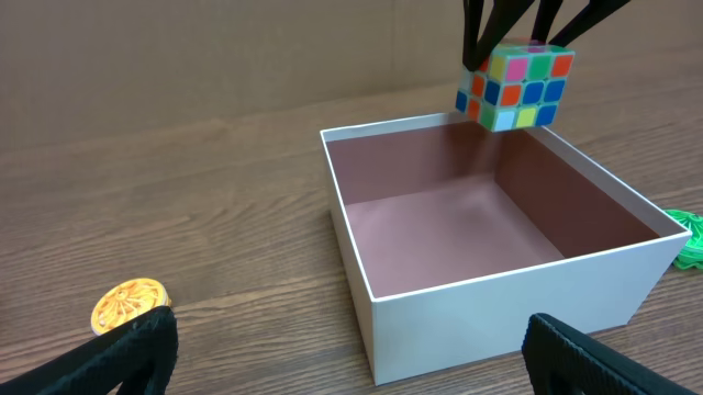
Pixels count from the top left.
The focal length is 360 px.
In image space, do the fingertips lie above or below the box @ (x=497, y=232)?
below
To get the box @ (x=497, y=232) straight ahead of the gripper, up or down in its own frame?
down
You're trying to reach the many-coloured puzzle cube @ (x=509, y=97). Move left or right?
right
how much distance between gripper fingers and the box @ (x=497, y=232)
27.6 cm
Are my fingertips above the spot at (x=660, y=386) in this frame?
yes
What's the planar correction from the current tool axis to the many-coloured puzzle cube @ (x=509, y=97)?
right 11.3 cm, up 2.6 cm
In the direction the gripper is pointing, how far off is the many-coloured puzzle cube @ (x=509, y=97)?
19.0 cm
